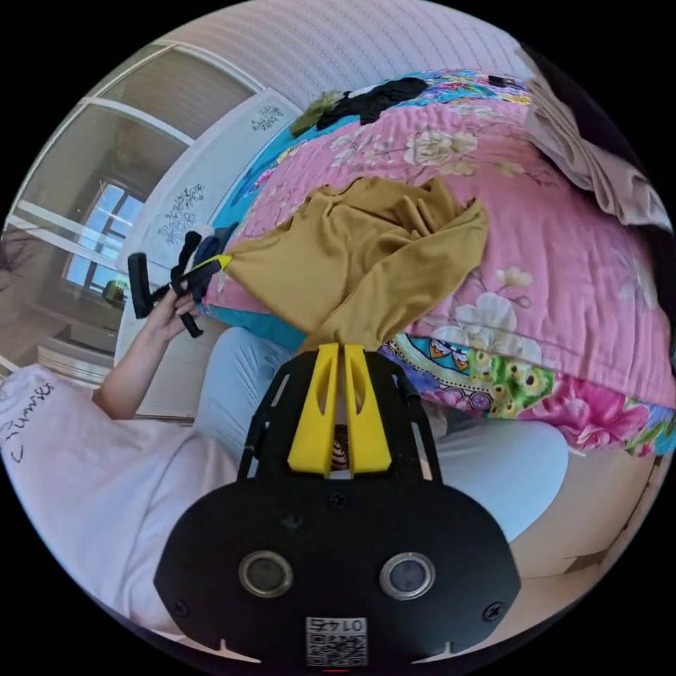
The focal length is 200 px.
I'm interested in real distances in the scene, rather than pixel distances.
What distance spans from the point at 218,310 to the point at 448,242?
2.198 feet

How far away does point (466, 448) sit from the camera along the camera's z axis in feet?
0.589

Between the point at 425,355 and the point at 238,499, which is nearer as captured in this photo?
the point at 238,499

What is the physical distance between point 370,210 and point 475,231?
0.519 ft

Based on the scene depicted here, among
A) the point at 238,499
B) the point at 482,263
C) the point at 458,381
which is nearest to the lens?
the point at 238,499

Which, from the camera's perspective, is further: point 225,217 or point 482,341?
point 225,217

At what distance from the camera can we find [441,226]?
0.186m

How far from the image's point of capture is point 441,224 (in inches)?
7.45

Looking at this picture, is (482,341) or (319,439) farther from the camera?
(482,341)

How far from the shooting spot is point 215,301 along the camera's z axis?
565 mm

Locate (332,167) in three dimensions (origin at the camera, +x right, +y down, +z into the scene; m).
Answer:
(-0.015, -0.458, 0.385)

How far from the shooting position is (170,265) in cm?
78.1

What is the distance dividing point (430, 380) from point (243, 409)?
1.023ft

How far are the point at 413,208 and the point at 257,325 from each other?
0.399m

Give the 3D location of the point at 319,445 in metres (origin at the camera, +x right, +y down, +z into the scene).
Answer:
(-0.007, 0.035, 0.064)

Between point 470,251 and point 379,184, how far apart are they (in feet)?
0.686

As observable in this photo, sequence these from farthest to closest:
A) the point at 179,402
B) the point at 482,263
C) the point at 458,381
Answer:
the point at 179,402, the point at 458,381, the point at 482,263

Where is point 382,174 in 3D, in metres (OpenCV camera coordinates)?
(0.085, -0.334, 0.295)

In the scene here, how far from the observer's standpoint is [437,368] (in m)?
0.215

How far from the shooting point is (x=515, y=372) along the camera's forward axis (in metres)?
0.153

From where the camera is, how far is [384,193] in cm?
25.4

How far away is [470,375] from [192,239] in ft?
3.080

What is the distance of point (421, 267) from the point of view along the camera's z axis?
0.182 metres
